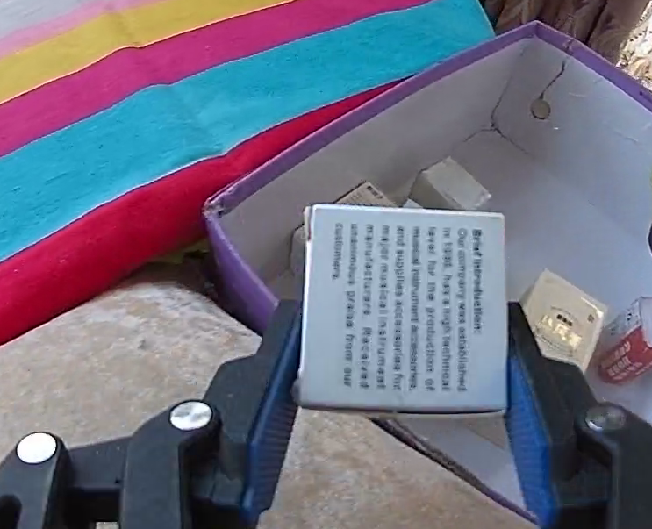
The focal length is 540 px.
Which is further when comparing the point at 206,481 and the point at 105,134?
the point at 105,134

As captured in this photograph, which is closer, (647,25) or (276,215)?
(276,215)

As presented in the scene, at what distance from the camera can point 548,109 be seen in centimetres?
40.7

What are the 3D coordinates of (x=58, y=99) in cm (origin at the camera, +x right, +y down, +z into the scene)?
(-15.4, -8.6, 27.0)

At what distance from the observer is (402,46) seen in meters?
0.331

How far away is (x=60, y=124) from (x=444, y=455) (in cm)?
24.5

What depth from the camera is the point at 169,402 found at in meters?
0.155

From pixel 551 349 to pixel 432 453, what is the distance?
0.133 metres

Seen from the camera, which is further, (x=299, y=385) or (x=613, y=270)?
(x=613, y=270)

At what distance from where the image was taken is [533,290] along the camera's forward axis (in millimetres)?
309

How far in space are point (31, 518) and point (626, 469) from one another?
82 millimetres

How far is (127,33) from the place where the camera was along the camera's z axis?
0.305 m

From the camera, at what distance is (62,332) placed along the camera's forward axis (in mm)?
183

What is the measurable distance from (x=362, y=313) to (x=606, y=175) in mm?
378

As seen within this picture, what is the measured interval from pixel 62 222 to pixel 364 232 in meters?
0.180

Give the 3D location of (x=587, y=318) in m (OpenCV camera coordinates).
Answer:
(0.157, 0.037, 0.302)

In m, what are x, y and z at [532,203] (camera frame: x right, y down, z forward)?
(0.166, -0.047, 0.414)

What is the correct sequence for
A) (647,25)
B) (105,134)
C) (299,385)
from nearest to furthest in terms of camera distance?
(299,385) < (105,134) < (647,25)

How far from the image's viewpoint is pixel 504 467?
297 mm

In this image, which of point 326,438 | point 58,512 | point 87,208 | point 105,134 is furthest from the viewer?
point 105,134

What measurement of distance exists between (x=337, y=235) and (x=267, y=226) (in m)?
0.191

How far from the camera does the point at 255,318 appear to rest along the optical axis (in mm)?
237

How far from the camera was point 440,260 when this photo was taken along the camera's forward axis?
103 mm
